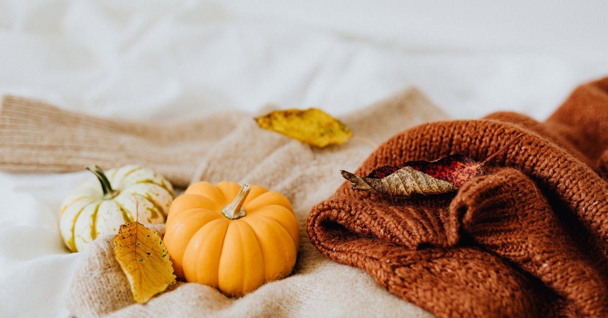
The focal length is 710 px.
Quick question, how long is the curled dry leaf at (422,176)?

around 104 millimeters

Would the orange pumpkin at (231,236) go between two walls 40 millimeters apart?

nope

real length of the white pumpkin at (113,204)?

around 82 millimeters

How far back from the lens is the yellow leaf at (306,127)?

around 585 millimeters

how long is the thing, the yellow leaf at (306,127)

around 80 millimeters

